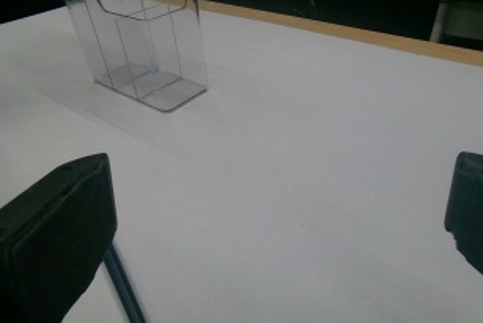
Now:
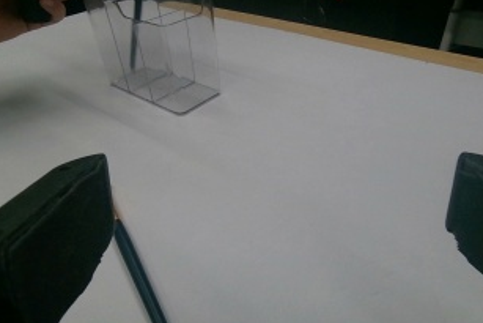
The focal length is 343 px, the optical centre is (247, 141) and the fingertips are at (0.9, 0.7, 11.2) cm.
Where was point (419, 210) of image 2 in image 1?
[415, 210]
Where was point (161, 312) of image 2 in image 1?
[142, 314]
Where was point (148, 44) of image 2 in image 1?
[131, 40]
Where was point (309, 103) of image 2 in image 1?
[300, 99]
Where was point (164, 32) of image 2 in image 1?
[147, 26]
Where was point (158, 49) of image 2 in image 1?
[141, 44]
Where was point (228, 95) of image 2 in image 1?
[217, 91]
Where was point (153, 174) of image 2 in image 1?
[138, 175]
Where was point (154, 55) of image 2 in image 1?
[138, 51]
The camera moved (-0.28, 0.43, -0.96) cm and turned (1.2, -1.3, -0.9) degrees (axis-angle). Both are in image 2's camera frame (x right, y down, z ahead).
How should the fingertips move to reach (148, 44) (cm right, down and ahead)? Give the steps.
Match in image 1: (131, 40)
Lens distortion: small
Without the rotation = (131, 40) rotated by (-1.2, 1.3, 0.9) degrees = (142, 47)
Shift in x = 142 - 148 = -6 px, too small to triangulate
Estimated depth ≈ 30.1 cm
Right of the camera = (x - centre x) * depth / focal length = (148 - 247) * 30.1 / 343 = -8.7 cm
Down from the camera = (y - centre y) * depth / focal length = (44 - 141) * 30.1 / 343 = -8.5 cm
Offset = (right, down, depth) - fingertips = (-8.7, -8.5, 30.1) - (0.9, 0.7, 11.2) = (-9.6, -9.2, 18.9) cm
Between the fingers? no
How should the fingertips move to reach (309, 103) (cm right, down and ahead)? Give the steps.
Match in image 1: (300, 99)
Lens distortion: small
Without the rotation = (300, 99) rotated by (-1.2, 1.3, 0.9) degrees = (308, 107)
Shift in y = 107 - 103 = 4 px, too small to triangulate
Estimated depth ≈ 33.9 cm
Right of the camera = (x - centre x) * depth / focal length = (309 - 247) * 33.9 / 343 = 6.1 cm
Down from the camera = (y - centre y) * depth / focal length = (103 - 141) * 33.9 / 343 = -3.8 cm
Offset = (right, down, depth) - fingertips = (6.1, -3.8, 33.9) - (0.9, 0.7, 11.2) = (5.2, -4.5, 22.7) cm
Between the fingers? no
